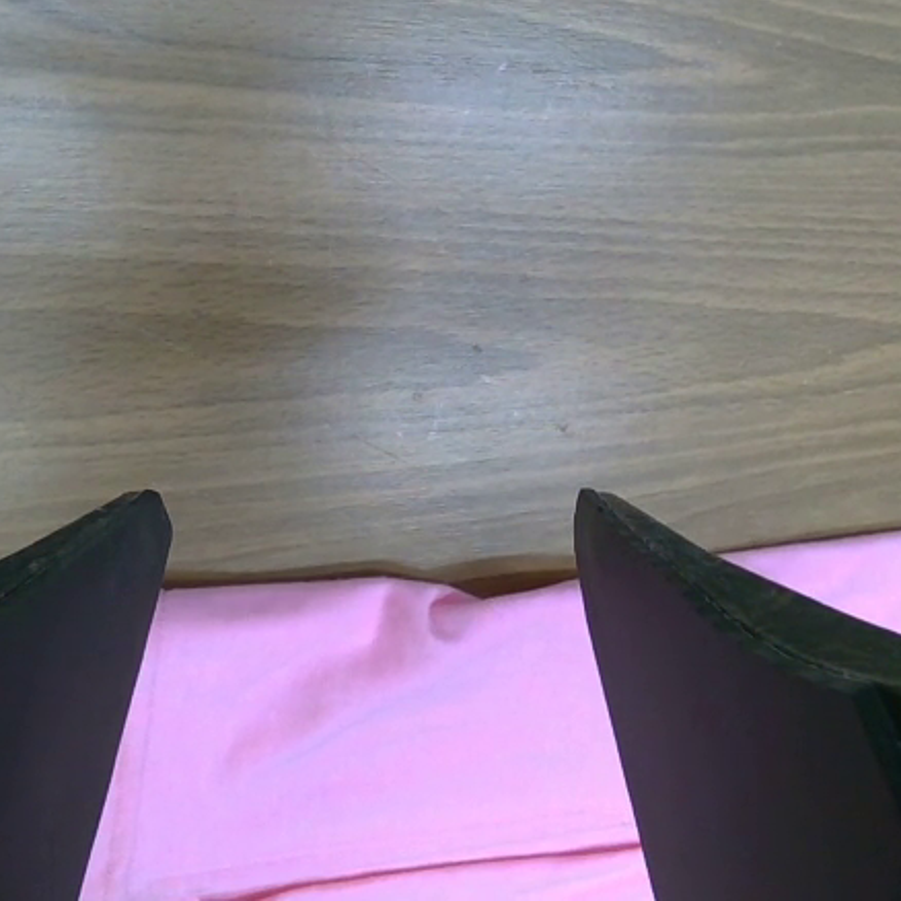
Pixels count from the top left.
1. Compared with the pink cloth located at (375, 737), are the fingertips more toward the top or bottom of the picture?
The fingertips are closer to the top edge than the pink cloth located at (375, 737).
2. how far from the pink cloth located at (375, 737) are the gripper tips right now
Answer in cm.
13 centimeters in a straight line.
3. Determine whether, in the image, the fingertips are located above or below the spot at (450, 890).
In the image, the fingertips are above the spot at (450, 890).
